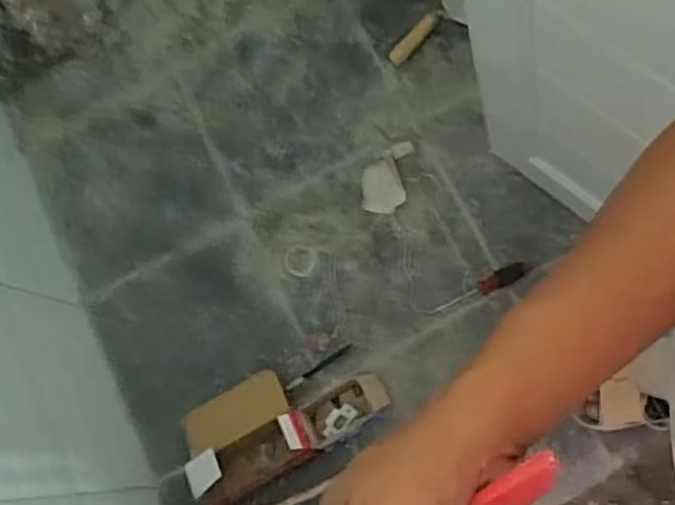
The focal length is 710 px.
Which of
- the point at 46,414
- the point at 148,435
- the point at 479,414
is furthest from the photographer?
the point at 148,435

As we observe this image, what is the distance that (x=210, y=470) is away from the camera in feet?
4.198

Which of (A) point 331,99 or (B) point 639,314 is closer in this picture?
(B) point 639,314

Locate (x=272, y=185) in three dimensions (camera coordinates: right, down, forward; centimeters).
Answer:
(-11.8, -13.3, 152.1)

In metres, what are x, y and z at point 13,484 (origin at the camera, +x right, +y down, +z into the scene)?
(-0.445, 0.333, 1.112)

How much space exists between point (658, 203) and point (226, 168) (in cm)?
127.3

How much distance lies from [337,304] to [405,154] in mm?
334

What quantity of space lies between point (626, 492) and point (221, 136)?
104.8 cm

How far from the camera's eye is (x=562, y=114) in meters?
0.965

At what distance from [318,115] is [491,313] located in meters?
0.550

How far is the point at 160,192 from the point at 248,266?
0.747ft

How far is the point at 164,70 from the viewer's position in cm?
174.7

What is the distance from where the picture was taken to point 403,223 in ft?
4.681

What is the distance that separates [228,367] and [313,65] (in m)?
0.623

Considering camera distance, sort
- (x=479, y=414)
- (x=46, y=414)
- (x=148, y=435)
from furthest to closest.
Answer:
(x=148, y=435), (x=46, y=414), (x=479, y=414)

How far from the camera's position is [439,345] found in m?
1.318

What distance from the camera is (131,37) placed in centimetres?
170.7

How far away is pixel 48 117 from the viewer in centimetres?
165.2

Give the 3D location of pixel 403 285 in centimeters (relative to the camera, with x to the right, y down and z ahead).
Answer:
(13.5, 6.6, 139.4)

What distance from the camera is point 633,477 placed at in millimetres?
1160

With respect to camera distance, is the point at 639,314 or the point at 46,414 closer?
the point at 639,314

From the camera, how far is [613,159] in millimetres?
976
